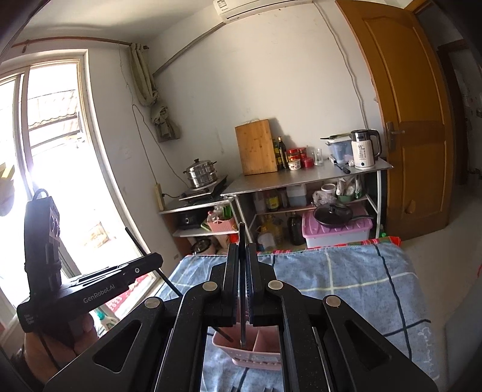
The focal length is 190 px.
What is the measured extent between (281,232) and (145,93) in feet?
6.026

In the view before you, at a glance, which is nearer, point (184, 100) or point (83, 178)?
point (184, 100)

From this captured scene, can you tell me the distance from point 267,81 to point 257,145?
22.33 inches

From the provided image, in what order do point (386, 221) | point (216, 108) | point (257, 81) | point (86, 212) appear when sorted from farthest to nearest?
point (86, 212), point (216, 108), point (257, 81), point (386, 221)

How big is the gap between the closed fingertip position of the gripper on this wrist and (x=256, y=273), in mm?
40

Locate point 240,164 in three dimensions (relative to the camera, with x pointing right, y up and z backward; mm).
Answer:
(4, 350, -1672)

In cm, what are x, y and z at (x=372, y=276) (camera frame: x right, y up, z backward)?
(33.8, -18.8, -35.5)

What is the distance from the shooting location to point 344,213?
1153mm

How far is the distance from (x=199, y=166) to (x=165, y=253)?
2.768ft

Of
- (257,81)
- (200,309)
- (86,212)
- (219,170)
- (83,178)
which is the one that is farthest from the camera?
(86,212)

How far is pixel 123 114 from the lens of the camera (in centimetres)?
121.7

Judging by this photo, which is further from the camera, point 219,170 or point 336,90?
point 219,170

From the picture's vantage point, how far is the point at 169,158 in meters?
1.714

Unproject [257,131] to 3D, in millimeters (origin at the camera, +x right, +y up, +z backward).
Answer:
(151, 584, -1456)

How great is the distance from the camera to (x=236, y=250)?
0.111 metres

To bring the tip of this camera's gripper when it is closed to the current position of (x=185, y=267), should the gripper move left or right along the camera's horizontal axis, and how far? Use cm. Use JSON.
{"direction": "left", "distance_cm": 20.7}

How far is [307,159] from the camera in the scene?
1.373 metres

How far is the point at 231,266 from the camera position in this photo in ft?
0.314

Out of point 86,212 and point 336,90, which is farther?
point 86,212

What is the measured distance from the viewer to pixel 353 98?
111.8 centimetres

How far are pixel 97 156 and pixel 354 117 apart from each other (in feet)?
6.778

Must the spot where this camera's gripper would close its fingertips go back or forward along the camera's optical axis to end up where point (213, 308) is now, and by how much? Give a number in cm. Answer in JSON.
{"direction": "back", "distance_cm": 5.9}

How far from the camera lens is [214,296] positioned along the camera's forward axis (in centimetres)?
7.5

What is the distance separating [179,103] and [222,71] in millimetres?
524

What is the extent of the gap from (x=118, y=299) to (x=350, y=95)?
2855 millimetres

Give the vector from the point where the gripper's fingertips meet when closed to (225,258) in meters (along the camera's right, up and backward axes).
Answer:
(-0.051, -0.162, -0.510)

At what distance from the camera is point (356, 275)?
0.385m
